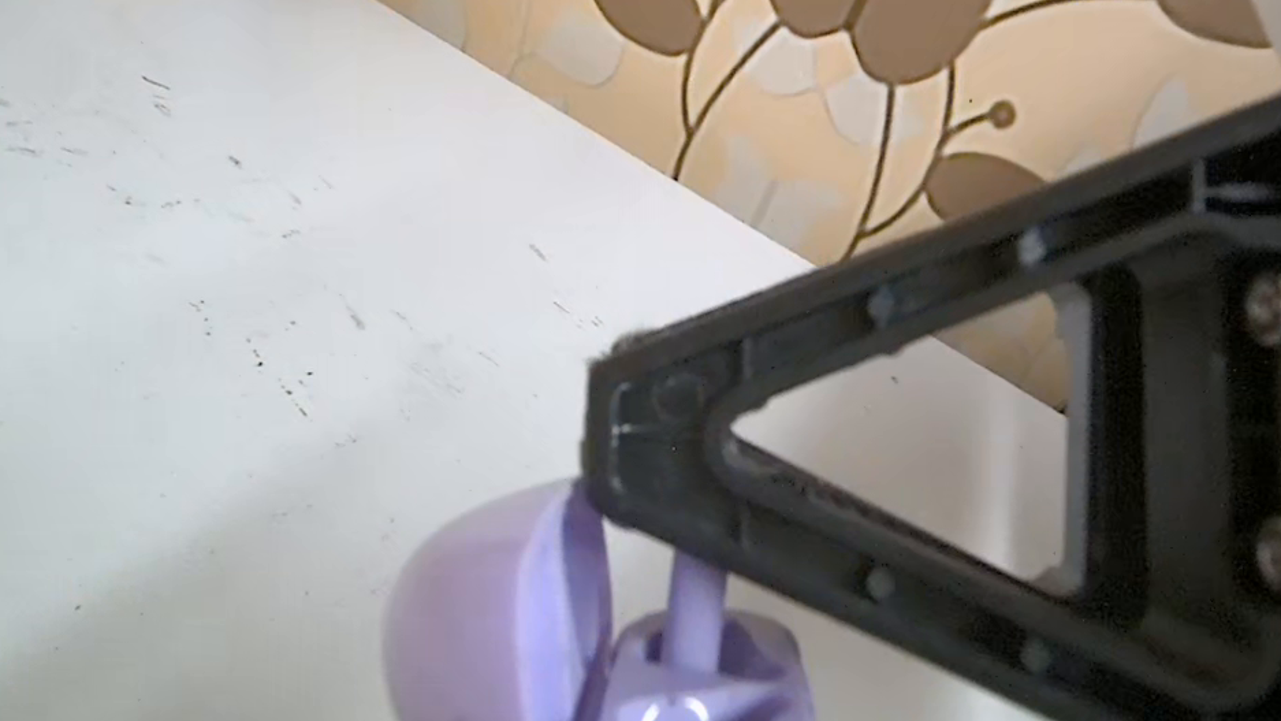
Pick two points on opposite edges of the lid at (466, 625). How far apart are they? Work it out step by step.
Physical span ≈ 2.0 cm
Opposite edges: (389, 606), (599, 659)
Span in the image = √((599 - 389)² + (659 - 606)²) = 217 px
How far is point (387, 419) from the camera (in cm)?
33.3
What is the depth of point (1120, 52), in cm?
57.1
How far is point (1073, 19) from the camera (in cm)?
57.4
